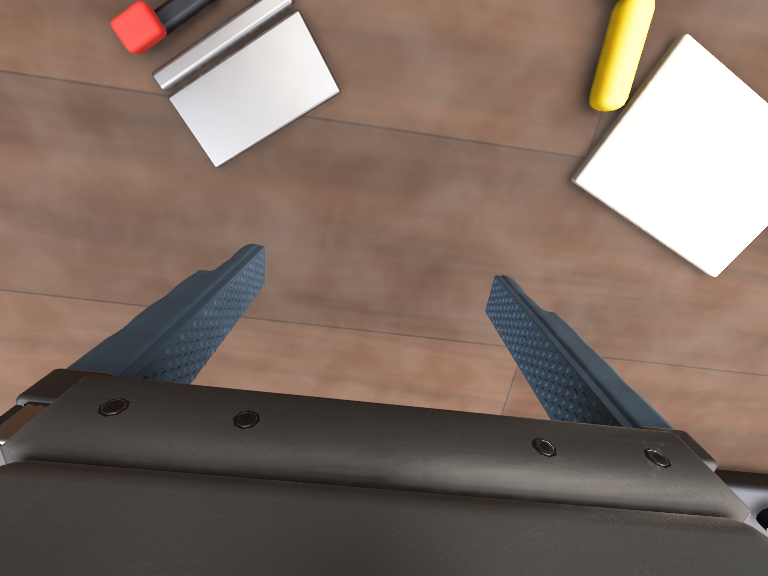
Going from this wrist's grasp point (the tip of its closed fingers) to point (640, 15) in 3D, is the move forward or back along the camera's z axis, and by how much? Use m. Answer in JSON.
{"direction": "back", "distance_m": 0.023}

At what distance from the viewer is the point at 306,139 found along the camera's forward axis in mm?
221

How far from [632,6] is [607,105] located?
0.148 ft

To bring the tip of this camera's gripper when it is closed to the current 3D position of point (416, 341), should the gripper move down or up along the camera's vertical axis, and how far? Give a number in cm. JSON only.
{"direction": "down", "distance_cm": 4.5}

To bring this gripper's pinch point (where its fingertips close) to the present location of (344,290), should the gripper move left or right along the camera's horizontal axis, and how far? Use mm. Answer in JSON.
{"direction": "left", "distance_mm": 26}

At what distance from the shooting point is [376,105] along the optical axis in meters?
0.215

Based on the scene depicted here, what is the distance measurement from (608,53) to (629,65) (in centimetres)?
1.3

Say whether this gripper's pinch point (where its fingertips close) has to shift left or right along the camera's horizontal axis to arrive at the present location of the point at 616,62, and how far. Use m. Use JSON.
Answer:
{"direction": "right", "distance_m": 0.126}

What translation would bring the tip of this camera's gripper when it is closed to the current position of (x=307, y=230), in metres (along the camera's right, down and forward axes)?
(-0.049, -0.034, 0.035)

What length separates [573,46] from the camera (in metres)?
0.205

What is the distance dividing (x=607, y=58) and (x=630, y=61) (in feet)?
0.037

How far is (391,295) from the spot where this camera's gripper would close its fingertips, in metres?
0.056

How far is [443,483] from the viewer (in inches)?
2.44

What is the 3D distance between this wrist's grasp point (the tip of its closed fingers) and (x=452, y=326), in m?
0.091

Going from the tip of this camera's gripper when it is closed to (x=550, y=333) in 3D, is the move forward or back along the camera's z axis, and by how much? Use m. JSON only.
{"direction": "back", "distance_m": 0.061}

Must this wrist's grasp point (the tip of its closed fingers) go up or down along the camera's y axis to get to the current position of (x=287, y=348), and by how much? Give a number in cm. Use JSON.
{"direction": "down", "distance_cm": 5.1}

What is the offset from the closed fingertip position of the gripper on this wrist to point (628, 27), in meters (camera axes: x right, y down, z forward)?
(0.128, -0.130, -0.021)

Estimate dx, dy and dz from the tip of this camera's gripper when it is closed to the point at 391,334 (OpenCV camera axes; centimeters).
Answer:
(0.8, 4.0, 6.7)

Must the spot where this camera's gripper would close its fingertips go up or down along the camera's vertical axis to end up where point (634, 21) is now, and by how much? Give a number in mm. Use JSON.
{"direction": "up", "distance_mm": 132}

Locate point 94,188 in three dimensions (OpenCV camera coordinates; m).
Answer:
(-0.183, -0.063, 0.231)
